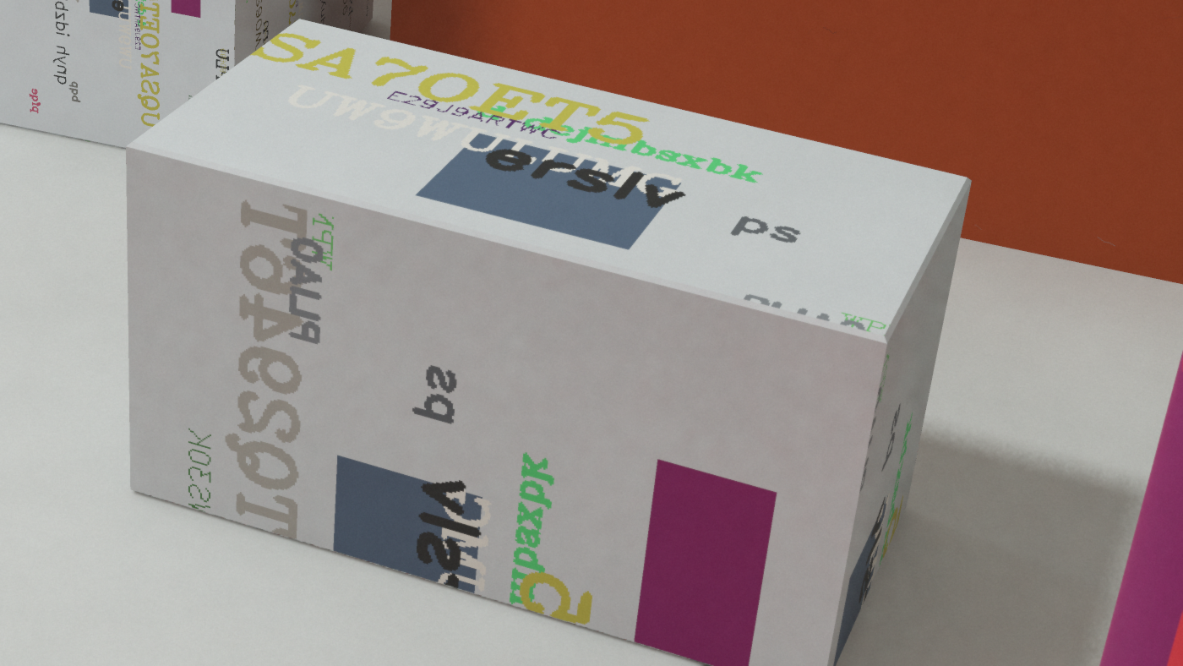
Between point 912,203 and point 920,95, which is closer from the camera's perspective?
point 912,203

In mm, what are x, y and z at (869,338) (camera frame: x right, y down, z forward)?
(44, 1, 350)

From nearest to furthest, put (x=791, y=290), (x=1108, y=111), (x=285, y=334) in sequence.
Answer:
(x=791, y=290) < (x=285, y=334) < (x=1108, y=111)

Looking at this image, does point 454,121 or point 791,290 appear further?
point 454,121

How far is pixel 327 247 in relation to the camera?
0.38 metres

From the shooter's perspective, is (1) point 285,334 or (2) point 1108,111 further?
(2) point 1108,111

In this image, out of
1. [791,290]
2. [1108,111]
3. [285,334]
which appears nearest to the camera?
[791,290]

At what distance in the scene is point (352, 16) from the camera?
1.984 feet

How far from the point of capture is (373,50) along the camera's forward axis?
0.43 m

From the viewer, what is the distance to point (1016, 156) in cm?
52.9

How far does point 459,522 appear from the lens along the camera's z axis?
395mm

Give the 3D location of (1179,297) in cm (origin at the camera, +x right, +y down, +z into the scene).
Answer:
(13.8, -0.8, 52.7)

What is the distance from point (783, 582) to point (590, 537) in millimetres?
35

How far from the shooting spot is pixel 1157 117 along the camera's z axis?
20.26 inches

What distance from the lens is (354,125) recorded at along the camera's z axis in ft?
1.30

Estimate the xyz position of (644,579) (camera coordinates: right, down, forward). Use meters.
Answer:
(0.009, 0.043, 0.387)

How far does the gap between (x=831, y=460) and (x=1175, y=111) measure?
0.629 feet

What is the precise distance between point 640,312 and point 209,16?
0.20 m

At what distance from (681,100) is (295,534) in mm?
182

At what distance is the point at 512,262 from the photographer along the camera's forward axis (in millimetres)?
367

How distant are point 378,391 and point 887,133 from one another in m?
0.19

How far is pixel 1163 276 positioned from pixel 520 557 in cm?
21.0

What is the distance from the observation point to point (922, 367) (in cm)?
40.4
